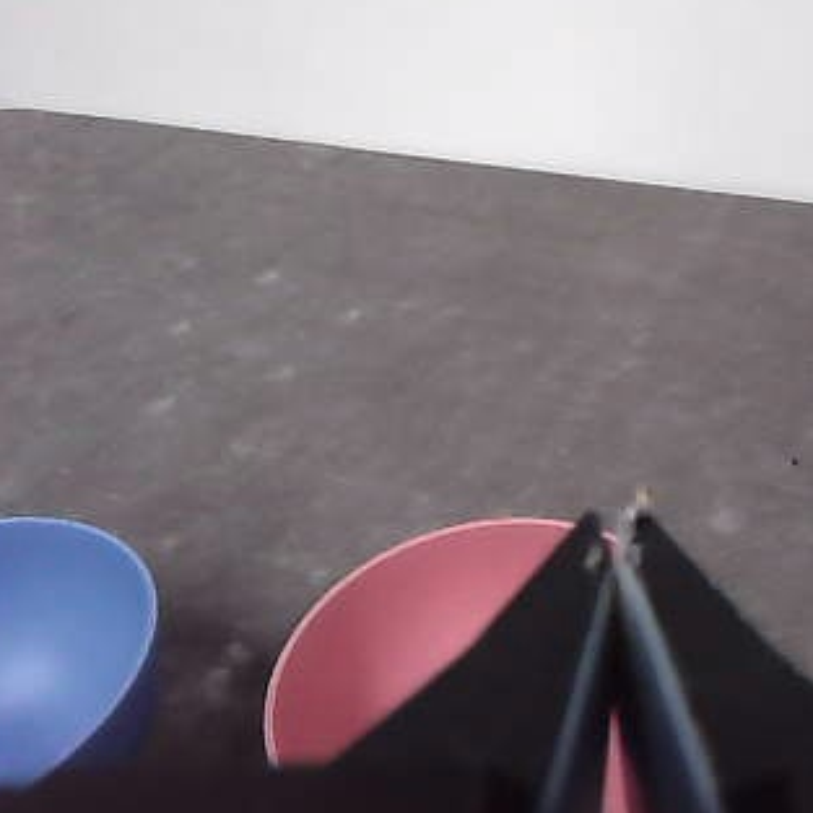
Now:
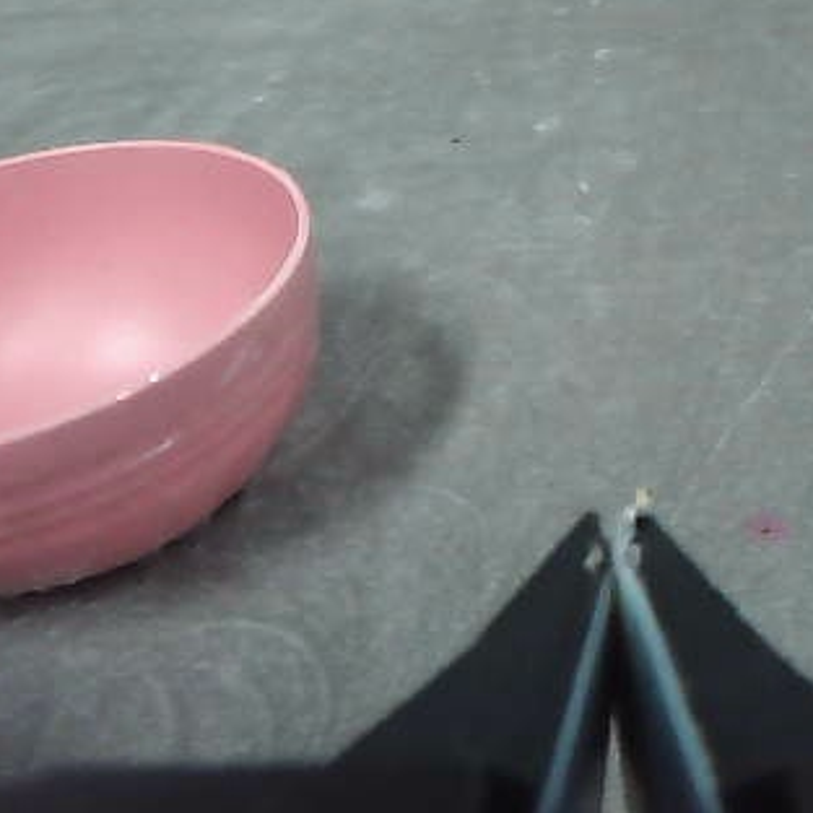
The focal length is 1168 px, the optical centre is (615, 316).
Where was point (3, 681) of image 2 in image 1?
out of view
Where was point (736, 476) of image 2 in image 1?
out of view
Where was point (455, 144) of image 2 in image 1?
[795, 466]
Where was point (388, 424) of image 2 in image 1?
hidden
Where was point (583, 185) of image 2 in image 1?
out of view
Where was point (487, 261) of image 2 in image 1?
out of view
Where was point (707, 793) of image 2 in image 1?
on the gripper
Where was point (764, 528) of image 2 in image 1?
out of view
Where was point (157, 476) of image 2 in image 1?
out of view
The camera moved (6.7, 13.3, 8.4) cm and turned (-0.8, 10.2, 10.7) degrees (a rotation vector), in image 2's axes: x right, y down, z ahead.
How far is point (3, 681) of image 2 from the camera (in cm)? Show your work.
In image 1: out of view, so can't triangulate
Depth by eye ≈ 27.7 cm
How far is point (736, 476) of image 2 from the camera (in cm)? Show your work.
In image 1: out of view, so can't triangulate
Depth by eye ≈ 31.3 cm
